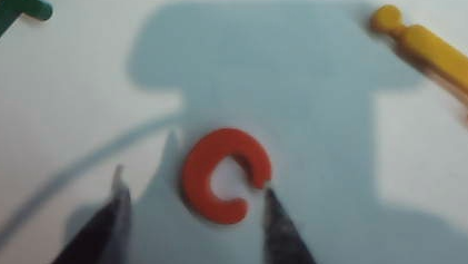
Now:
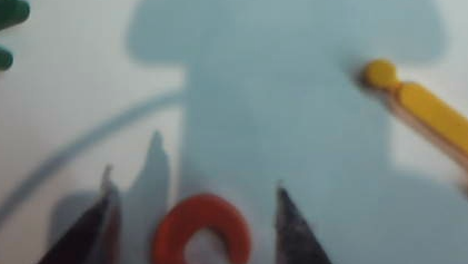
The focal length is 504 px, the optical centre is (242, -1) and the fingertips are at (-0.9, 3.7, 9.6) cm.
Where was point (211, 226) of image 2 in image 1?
[234, 154]
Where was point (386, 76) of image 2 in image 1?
[392, 21]
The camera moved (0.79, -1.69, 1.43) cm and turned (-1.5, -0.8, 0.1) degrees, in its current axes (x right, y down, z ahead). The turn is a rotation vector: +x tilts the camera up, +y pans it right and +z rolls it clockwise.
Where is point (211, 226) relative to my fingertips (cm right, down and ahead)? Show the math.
In image 1: (234, 154)
Lens distortion: small
Corrected for the turn = (234, 154) rotated by (1.5, 0.8, -0.1) degrees = (241, 140)
Parallax in y = 140 - 226 = -86 px
Pixels from centre = 140 - (-1) = 141 px
Depth = (focal length * move down - pixels from centre * move ahead) / parallax = (504 * (-1.69) - 141 * 1.43) / (-86) = (-851.76 - 201.63) / (-86) = -1053.39 / (-86) = 12.2 cm
Right of the camera = (x - centre x) * depth / focal length = (211 - 242) * 12.2 / 504 = -0.8 cm
Down from the camera = (y - centre y) * depth / focal length = (226 - (-1)) * 12.2 / 504 = 5.5 cm
Offset = (right, down, depth) - fingertips = (-0.8, 5.5, 12.2) - (-0.9, 3.7, 9.6) = (0.1, 1.8, 2.6) cm
If I closed now, would that point be between the fingertips? no
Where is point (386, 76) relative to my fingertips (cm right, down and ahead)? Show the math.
In image 1: (392, 21)
Lens distortion: small
Corrected for the turn = (392, 21) rotated by (1.5, 0.8, -0.1) degrees = (400, 8)
Parallax in y = 8 - 76 = -68 px
Pixels from centre = 8 - (-1) = 9 px
Depth = (focal length * move down - pixels from centre * move ahead) / parallax = (504 * (-1.69) - 9 * 1.43) / (-68) = (-851.76 - 12.87) / (-68) = -864.63 / (-68) = 12.7 cm
Right of the camera = (x - centre x) * depth / focal length = (386 - 242) * 12.7 / 504 = 3.6 cm
Down from the camera = (y - centre y) * depth / focal length = (76 - (-1)) * 12.7 / 504 = 1.9 cm
Offset = (right, down, depth) - fingertips = (3.6, 1.9, 12.7) - (-0.9, 3.7, 9.6) = (4.5, -1.8, 3.1) cm
If I closed now, would that point be between the fingertips? no
